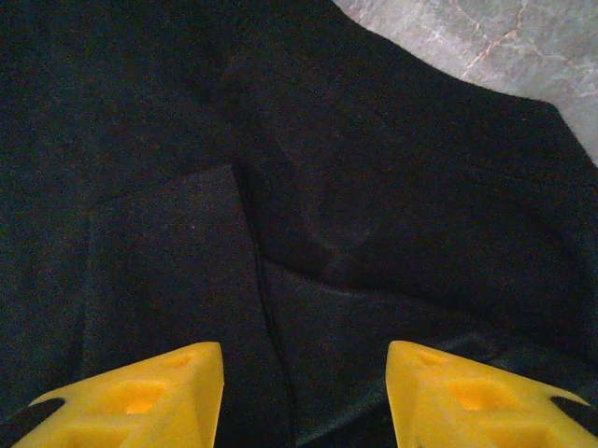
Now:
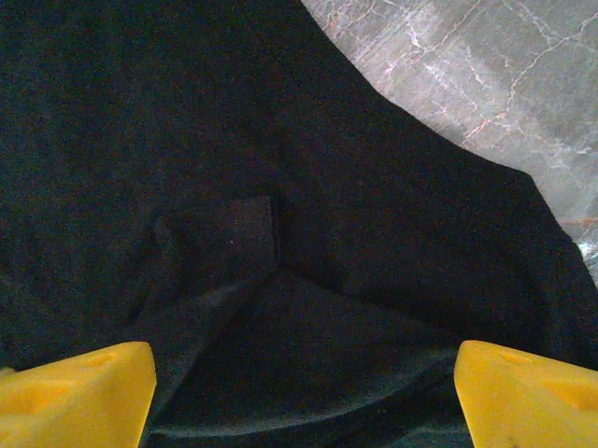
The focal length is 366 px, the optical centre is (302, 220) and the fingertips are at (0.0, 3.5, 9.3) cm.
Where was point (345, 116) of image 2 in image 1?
[311, 53]
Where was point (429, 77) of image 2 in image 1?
out of view
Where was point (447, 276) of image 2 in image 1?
[453, 248]
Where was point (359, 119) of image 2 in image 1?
[329, 56]
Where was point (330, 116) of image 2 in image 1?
[292, 54]
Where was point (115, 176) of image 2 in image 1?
[44, 162]
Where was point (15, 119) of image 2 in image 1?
out of view
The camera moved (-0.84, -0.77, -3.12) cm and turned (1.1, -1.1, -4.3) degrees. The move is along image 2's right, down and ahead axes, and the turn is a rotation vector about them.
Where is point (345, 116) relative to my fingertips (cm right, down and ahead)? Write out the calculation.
Match in image 1: (311, 53)
Lens distortion: small
Corrected for the turn = (311, 53) rotated by (-1.1, 1.1, 4.3) degrees = (330, 63)
Shift in y = 63 - 116 = -53 px
Pixels from centre = 63 - 220 = -157 px
Depth = (focal length * move down - pixels from centre * move ahead) / shift = (366 * (-0.77) - (-157) * (-3.12)) / (-53) = (-281.82 - 489.84) / (-53) = -771.66 / (-53) = 14.6 cm
Right of the camera = (x - centre x) * depth / focal length = (345 - 302) * 14.6 / 366 = 1.7 cm
Down from the camera = (y - centre y) * depth / focal length = (116 - 220) * 14.6 / 366 = -4.1 cm
From the fingertips = (right, down, depth) - fingertips = (1.7, -4.1, 14.6) - (0.0, 3.5, 9.3) = (1.7, -7.6, 5.3) cm
Would closing now pinch that exact spot? no
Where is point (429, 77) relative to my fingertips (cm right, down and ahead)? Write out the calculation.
Match in image 1: out of view, so can't triangulate
Depth by eye: about 14.0 cm
Right of the camera = (x - centre x) * depth / focal length = (429 - 302) * 14.0 / 366 = 4.9 cm
Down from the camera = (y - centre y) * depth / focal length = (77 - 220) * 14.0 / 366 = -5.5 cm
From the fingertips = (right, down, depth) - fingertips = (4.9, -5.5, 14.0) - (0.0, 3.5, 9.3) = (4.9, -9.0, 4.7) cm
Would closing now pinch that exact spot? no
